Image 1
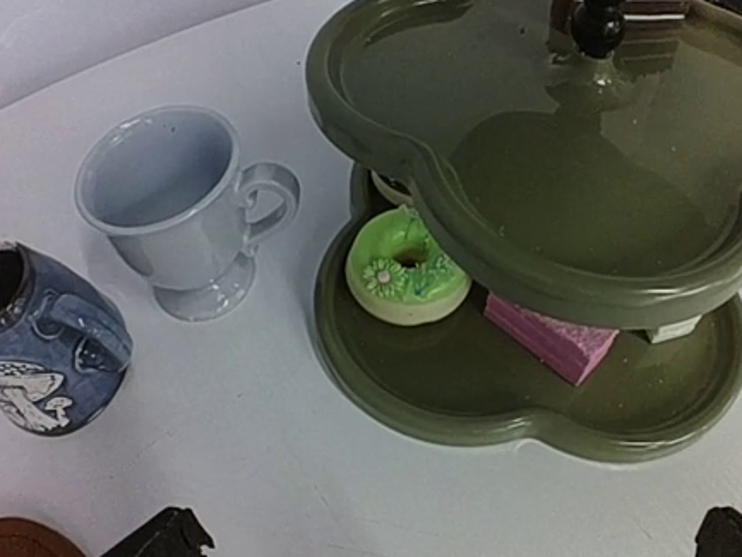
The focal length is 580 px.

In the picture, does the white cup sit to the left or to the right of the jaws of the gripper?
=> left
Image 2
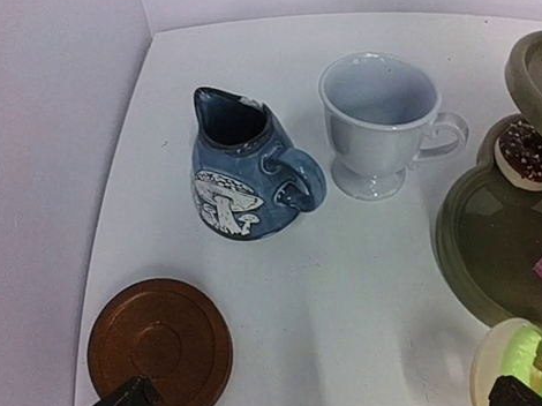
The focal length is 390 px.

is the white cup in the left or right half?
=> right
